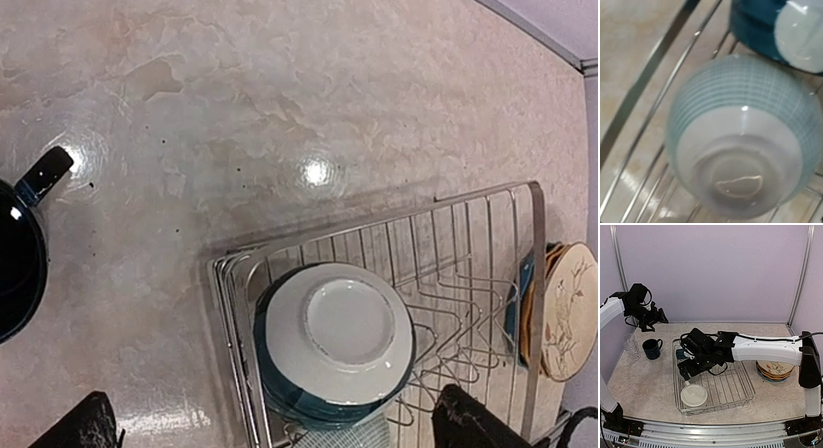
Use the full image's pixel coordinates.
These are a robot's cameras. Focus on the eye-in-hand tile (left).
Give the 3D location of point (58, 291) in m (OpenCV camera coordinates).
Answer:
(-0.163, 0.048, 0.254)

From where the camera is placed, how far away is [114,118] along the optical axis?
0.267 m

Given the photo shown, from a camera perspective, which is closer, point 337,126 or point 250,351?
point 250,351

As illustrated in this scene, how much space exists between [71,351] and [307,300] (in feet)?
0.564

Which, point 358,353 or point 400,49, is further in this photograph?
point 400,49

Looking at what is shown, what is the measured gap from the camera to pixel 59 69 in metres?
0.243

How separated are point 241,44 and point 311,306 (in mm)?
208

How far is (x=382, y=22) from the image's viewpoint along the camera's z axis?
0.386m

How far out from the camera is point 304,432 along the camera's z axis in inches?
10.49

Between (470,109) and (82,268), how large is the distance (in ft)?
1.431

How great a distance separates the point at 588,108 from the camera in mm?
730

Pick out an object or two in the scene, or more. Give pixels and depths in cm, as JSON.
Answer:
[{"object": "dark teal bowl", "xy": [336, 340], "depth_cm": 23.0}]

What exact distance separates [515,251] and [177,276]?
1.469 ft

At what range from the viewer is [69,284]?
0.258 metres

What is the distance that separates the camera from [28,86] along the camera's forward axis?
234 millimetres

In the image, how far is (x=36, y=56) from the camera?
0.767 ft

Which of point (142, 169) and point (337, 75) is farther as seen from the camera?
point (337, 75)

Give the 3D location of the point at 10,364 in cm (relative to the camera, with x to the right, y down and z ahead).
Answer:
(-19.9, 10.1, 23.7)
